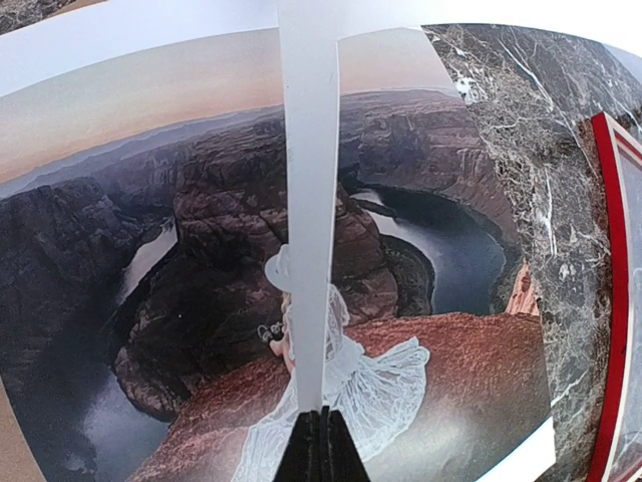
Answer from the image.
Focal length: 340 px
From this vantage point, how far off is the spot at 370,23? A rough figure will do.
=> 19 cm
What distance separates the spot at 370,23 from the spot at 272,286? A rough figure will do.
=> 18 cm
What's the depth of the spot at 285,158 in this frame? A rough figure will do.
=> 16 cm
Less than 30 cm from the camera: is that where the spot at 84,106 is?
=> yes
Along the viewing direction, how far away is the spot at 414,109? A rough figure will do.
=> 19 cm
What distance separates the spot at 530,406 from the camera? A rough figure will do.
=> 18 cm
